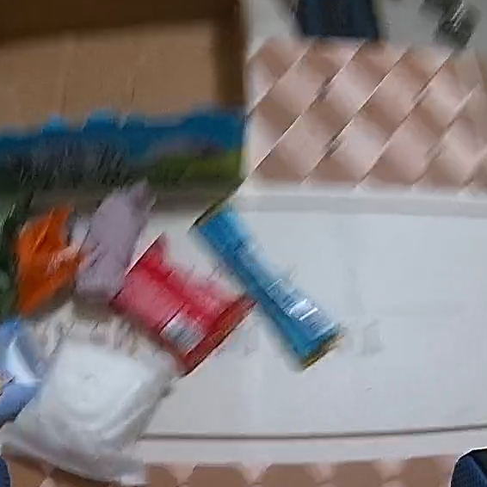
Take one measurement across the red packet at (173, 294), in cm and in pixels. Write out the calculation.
True size: about 11.5 cm
Endpoints: (137, 261), (223, 340)
Size in pixels = sqrt((223 - 137)^2 + (340 - 261)^2) = 117 px
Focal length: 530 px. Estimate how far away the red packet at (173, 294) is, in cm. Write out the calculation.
Depth = focal length * true size / size in pixels = 530 * 11.5 / 117 = 52.1 cm
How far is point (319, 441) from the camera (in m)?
0.476
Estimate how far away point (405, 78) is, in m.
0.630
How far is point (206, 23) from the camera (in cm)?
65.5
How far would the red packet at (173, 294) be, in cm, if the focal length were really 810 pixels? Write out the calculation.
Depth = focal length * true size / size in pixels = 810 * 11.5 / 117 = 79.6 cm
